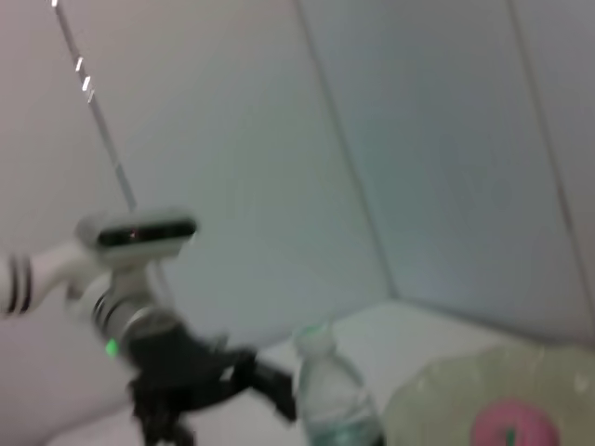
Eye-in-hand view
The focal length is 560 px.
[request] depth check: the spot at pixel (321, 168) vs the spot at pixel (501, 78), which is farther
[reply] the spot at pixel (321, 168)
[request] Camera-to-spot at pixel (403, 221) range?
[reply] ~88cm
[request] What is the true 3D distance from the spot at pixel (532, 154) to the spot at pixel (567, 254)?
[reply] ~11cm
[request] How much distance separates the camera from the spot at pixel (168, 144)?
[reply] ~84cm
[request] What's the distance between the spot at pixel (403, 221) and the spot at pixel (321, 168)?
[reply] ~16cm
